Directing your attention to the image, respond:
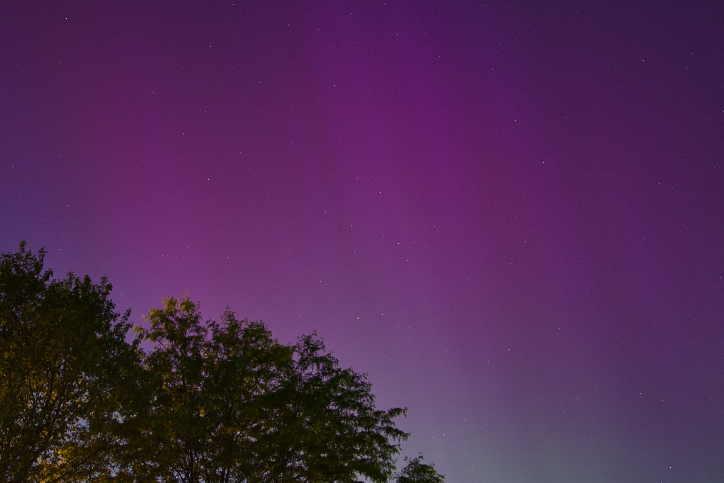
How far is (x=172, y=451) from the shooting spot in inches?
941

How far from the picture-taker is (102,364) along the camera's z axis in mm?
22712

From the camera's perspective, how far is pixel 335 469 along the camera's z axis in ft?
83.0

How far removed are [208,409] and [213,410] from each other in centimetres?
15

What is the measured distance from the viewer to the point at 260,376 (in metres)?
26.8

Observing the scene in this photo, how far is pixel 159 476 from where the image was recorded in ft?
81.0

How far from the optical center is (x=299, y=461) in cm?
2563

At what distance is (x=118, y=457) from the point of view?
23086mm

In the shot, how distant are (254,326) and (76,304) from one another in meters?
6.62

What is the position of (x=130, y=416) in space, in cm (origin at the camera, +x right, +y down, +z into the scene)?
(-682, 518, 2387)

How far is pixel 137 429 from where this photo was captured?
23522mm

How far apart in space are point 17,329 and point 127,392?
347 cm

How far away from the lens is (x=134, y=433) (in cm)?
2342

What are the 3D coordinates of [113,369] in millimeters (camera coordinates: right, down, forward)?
(-7003, 3647, 22935)

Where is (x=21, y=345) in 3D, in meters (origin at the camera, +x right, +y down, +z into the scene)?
(-9.30, 2.88, 22.14)

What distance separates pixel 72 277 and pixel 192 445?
6172 millimetres

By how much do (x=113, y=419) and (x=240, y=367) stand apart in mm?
4588
